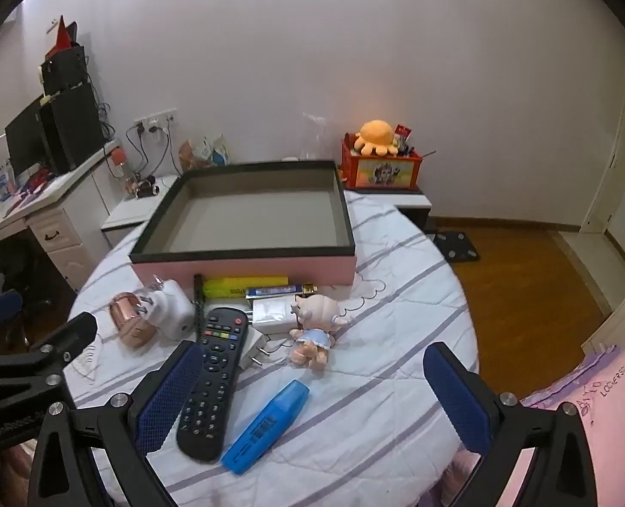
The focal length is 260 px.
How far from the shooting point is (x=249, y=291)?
27.4cm

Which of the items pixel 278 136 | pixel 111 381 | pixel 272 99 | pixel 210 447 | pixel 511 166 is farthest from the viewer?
pixel 511 166

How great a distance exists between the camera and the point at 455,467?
0.15 m

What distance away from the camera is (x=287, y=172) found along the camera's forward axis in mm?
439

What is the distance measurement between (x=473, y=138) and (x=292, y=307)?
1.48 m

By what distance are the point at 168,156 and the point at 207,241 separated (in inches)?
40.83

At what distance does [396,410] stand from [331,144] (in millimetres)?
1175

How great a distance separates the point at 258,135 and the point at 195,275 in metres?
1.02

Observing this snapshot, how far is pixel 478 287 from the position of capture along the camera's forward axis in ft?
3.98

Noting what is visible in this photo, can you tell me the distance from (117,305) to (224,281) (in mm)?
130

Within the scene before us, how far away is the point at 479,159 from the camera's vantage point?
126.1 centimetres

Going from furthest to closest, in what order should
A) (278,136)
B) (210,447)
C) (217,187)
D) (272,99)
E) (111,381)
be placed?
(278,136) → (272,99) → (217,187) → (111,381) → (210,447)

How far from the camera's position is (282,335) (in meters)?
0.26

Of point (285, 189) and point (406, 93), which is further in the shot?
point (406, 93)

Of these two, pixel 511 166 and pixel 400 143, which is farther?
pixel 511 166

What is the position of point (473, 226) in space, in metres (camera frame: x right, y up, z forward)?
(1.135, 0.203, 1.610)

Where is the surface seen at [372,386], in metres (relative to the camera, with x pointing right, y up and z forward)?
(0.055, -0.120, 0.215)

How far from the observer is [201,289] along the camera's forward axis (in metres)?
0.27

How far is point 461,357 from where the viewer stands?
22.9 cm

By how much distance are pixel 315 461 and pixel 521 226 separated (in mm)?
2268

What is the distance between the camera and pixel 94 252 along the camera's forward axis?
0.89 metres

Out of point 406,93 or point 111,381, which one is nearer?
point 111,381

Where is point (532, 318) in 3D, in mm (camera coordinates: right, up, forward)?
(1216, -337, 1051)
